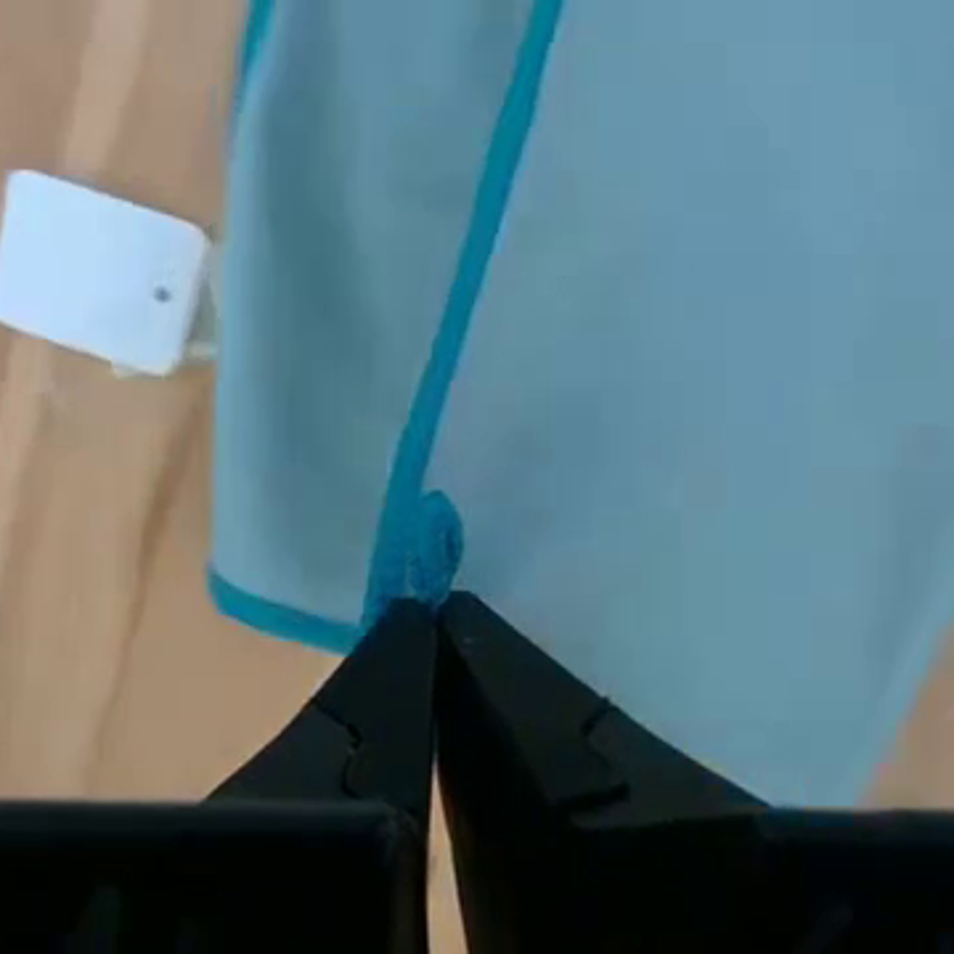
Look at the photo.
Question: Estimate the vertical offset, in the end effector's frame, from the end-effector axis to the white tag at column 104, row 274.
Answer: Up 3.4 cm

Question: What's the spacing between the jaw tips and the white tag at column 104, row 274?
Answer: Around 12.9 cm

